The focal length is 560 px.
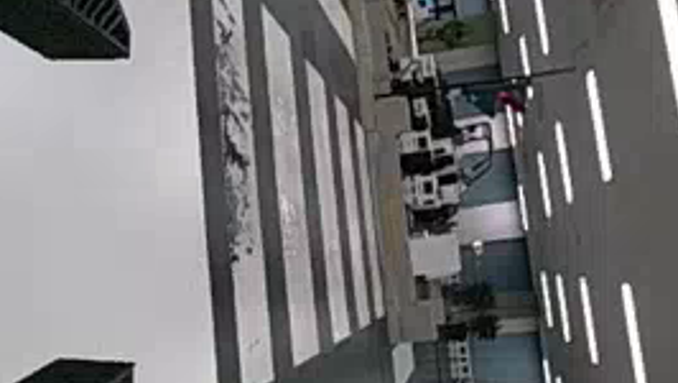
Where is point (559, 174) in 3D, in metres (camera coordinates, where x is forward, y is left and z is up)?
(9.081, -3.610, 0.266)

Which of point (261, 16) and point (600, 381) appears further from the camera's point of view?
point (600, 381)

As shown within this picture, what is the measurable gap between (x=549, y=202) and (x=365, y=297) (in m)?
6.074

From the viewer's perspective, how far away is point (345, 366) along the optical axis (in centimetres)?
428.6

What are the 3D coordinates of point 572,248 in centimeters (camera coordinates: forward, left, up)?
(869.9, -367.4, -91.0)

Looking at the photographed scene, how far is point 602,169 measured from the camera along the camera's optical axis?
6236 millimetres

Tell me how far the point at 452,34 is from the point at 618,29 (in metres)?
10.001

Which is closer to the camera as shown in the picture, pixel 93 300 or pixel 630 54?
pixel 93 300

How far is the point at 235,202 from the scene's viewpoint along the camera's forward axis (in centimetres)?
271.3

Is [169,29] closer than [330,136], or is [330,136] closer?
[169,29]

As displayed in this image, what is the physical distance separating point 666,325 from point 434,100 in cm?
599.0

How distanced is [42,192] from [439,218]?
10335 millimetres

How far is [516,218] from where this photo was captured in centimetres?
1473.1

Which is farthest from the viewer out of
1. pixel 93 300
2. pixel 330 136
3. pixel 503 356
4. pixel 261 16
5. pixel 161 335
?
pixel 503 356

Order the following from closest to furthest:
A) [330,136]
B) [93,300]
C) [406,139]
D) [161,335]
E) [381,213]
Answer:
[93,300]
[161,335]
[330,136]
[381,213]
[406,139]

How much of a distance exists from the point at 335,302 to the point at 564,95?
5393 mm

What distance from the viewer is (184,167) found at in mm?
682

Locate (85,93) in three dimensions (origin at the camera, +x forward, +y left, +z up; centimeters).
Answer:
(52.0, 23.8, 9.2)

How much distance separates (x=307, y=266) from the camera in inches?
145.22

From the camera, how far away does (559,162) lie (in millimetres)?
8913

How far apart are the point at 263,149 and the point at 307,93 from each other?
121.5 cm

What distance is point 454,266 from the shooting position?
8.988 metres

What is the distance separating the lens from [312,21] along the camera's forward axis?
15.862ft
